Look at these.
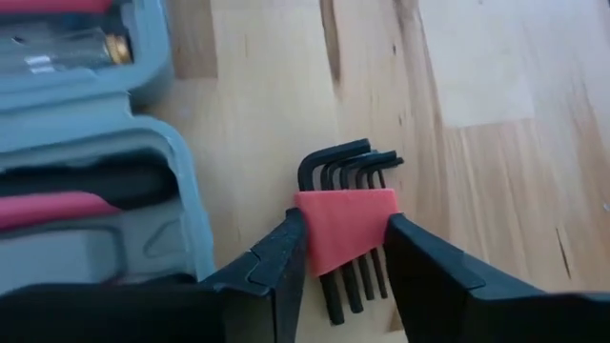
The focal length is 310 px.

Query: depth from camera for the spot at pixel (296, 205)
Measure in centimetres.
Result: The camera is 10.4 cm from the spot at pixel (296, 205).
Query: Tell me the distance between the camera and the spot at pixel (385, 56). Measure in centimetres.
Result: It's roughly 12.6 cm from the lens.
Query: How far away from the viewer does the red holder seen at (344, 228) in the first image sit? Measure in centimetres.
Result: About 10.1 cm.
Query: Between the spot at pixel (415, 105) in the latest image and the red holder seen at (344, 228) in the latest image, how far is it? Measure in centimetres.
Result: approx 6.0 cm
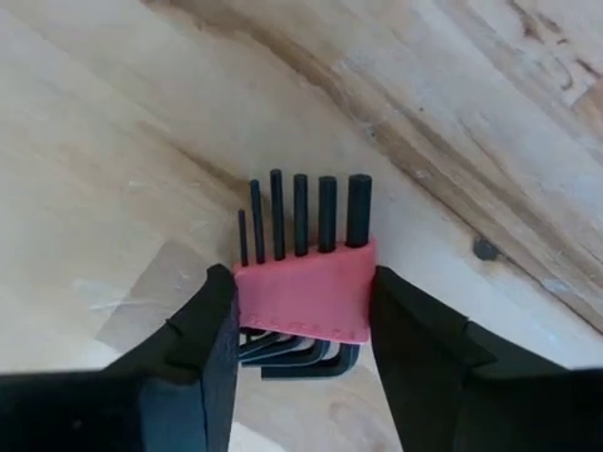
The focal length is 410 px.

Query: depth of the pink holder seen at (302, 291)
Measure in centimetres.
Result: Roughly 10.2 cm from the viewpoint.
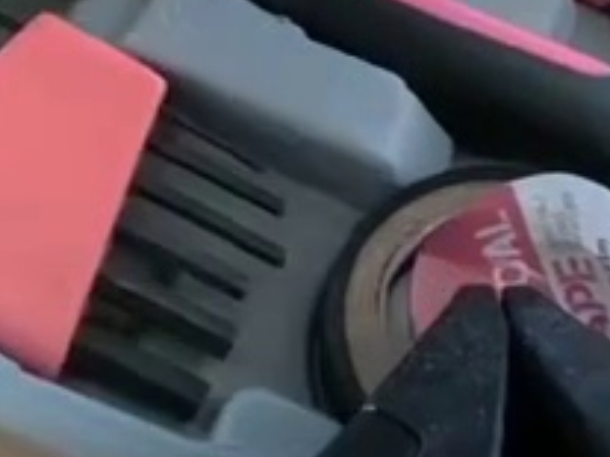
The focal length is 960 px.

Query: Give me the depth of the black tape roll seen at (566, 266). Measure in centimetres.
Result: Estimated at 10.9 cm.
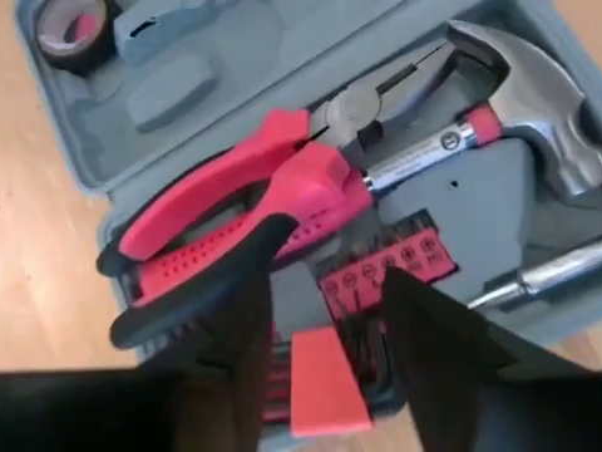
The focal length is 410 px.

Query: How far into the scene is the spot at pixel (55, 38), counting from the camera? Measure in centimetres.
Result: 22.3 cm.
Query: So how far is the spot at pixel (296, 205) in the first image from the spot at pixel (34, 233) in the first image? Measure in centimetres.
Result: They're about 7.6 cm apart.
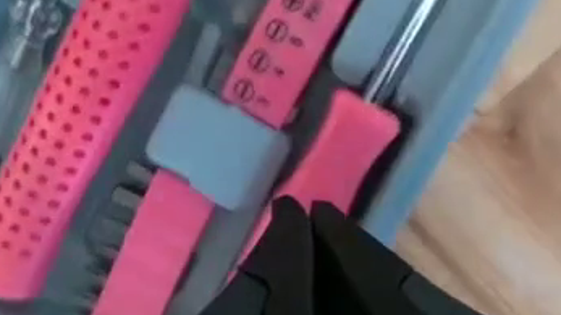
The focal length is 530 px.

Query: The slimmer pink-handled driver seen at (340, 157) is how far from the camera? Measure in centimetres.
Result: Around 12.2 cm.
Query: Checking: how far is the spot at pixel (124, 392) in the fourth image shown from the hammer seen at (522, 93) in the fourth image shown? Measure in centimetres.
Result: Roughly 15.8 cm.
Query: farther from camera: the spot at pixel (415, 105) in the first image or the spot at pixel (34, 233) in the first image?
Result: the spot at pixel (415, 105) in the first image
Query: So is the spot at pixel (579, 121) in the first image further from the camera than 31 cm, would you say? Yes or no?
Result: no
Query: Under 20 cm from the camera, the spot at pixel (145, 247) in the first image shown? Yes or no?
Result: yes
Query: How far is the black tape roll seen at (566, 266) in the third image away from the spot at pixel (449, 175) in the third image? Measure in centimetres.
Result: My estimate is 1.9 cm.
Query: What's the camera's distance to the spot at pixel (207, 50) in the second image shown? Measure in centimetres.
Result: I'd estimate 9.2 cm.
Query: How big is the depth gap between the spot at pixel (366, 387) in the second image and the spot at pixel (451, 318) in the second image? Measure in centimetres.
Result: 4.7 cm behind.
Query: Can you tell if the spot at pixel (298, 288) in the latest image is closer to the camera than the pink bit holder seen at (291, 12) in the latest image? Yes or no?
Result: yes
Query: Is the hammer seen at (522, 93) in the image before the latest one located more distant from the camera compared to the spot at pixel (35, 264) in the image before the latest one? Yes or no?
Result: no
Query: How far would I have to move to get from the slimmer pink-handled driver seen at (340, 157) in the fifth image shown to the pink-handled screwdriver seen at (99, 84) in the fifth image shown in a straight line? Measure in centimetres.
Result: Around 5.9 cm.
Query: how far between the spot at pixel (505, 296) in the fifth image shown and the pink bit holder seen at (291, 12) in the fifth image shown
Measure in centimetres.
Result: About 9.4 cm, straight-line.
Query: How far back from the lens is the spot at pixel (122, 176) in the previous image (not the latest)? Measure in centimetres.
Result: Roughly 20.6 cm from the viewpoint.
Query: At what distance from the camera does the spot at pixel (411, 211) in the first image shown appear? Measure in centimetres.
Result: Close to 11.6 cm.
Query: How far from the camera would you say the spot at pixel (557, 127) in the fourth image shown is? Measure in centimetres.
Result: I'd say 14.1 cm.
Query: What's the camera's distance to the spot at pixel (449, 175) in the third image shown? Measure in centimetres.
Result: I'd say 11.9 cm.
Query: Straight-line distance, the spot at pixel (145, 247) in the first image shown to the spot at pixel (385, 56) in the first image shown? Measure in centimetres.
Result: Roughly 11.3 cm in a straight line.
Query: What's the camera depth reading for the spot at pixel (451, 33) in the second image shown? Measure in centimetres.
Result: 9.3 cm from the camera.
